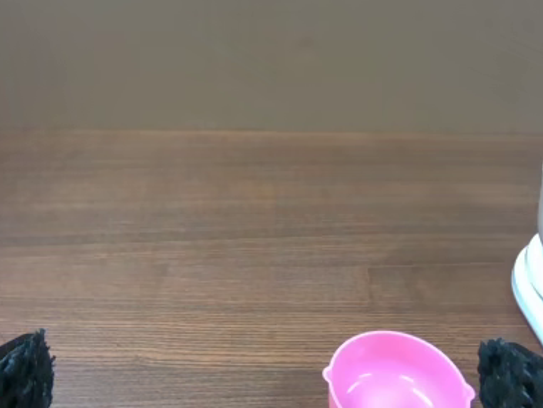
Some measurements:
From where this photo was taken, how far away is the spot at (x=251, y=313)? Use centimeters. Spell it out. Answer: Thirty-four centimetres
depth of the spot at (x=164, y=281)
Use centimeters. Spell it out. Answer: Thirty-six centimetres
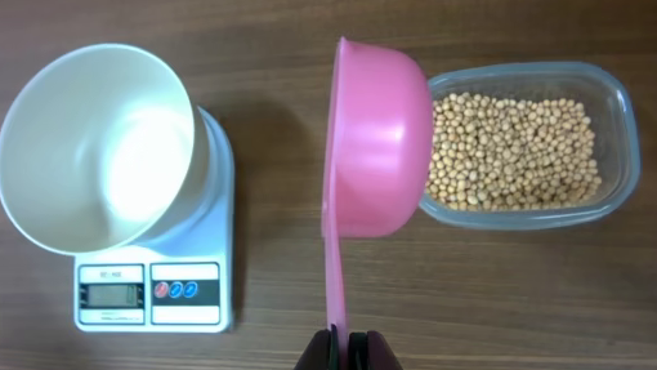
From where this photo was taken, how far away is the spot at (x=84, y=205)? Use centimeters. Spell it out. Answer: Thirty-eight centimetres
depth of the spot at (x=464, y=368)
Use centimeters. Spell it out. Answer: Thirty-three centimetres
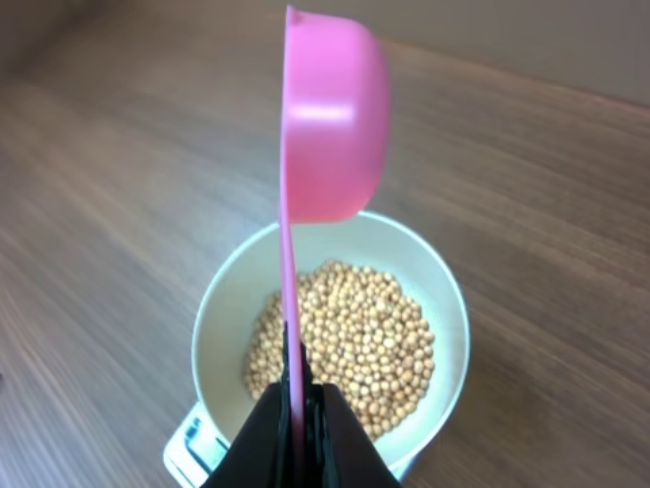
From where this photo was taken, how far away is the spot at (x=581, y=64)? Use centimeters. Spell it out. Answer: Forty-one centimetres
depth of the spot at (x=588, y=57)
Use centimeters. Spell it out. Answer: Forty centimetres
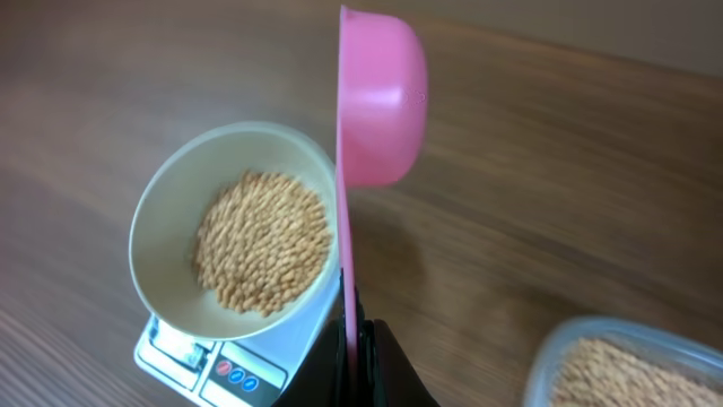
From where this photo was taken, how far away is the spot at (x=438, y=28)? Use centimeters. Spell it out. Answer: Forty-four centimetres
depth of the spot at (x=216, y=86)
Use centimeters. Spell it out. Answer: Forty-six centimetres
